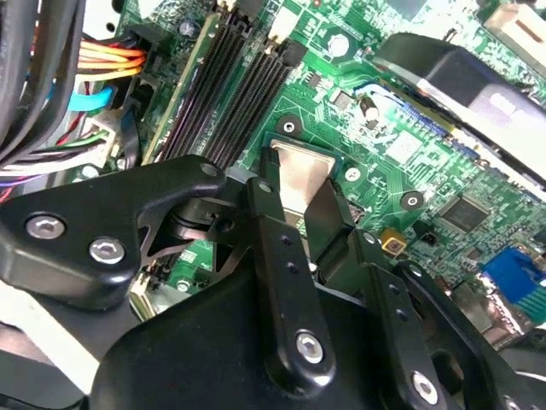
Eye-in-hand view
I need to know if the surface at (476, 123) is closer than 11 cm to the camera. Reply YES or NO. YES
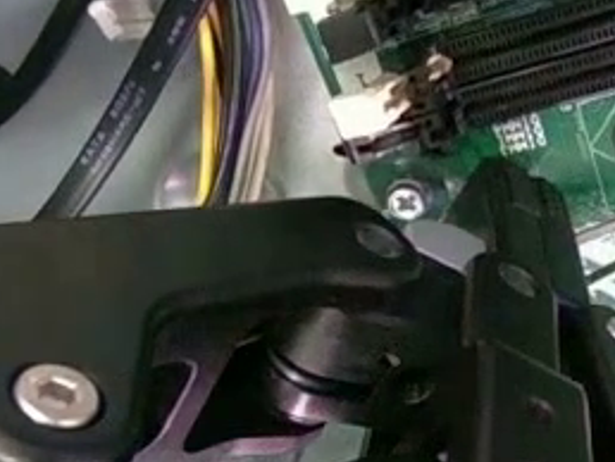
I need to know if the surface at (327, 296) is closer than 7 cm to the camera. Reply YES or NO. NO
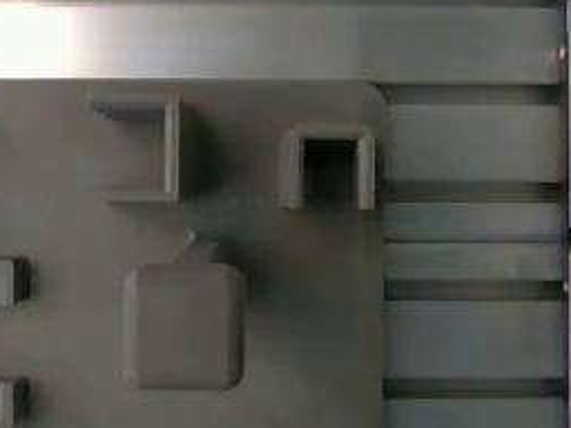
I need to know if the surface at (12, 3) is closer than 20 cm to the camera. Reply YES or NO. NO
